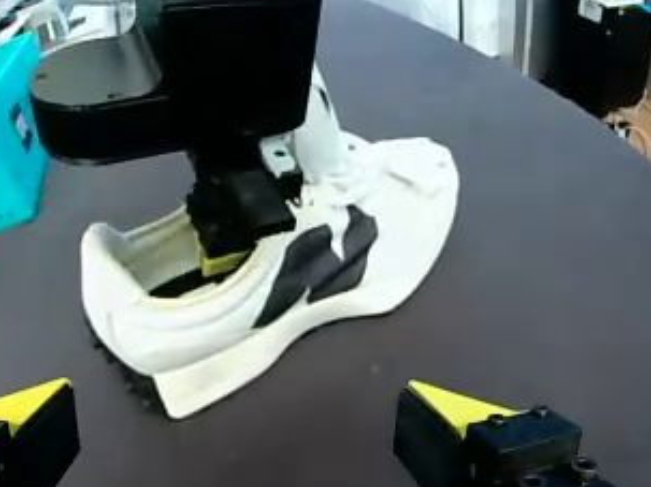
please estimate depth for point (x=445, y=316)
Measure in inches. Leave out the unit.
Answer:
12.0
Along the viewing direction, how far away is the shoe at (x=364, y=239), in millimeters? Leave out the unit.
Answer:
282
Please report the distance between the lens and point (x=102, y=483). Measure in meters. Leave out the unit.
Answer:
0.223
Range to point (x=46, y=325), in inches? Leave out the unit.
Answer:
12.3
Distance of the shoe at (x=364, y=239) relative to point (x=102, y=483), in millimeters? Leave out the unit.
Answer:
223
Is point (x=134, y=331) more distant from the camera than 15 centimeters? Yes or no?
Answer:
yes
